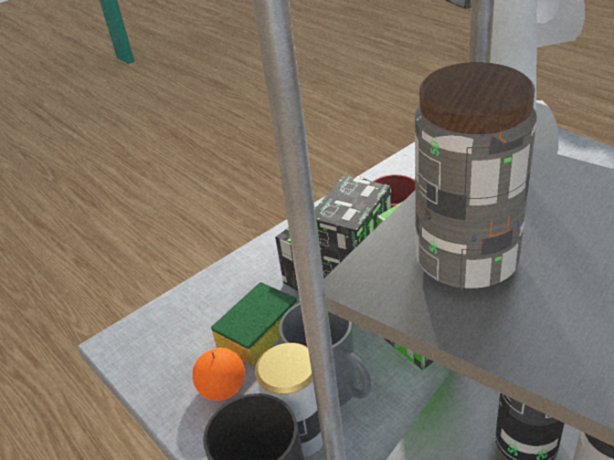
Operator: which one is more distant the sponge at pixel (x=253, y=322) or the jar at pixel (x=472, y=172)
Answer in JSON.
Robot: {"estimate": "sponge"}
Operator: Could you estimate how far point (x=248, y=316) is from the camera in cm? Answer in JSON.
Robot: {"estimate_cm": 86.1}
Operator: Estimate how far from the lens point (x=564, y=434) is. (in cm) Answer in JSON.
Robot: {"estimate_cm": 69.9}
Operator: Between point (x=177, y=436) and point (x=358, y=289), which is further from where the shot was taken? Answer in JSON.
Robot: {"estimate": "point (x=177, y=436)"}
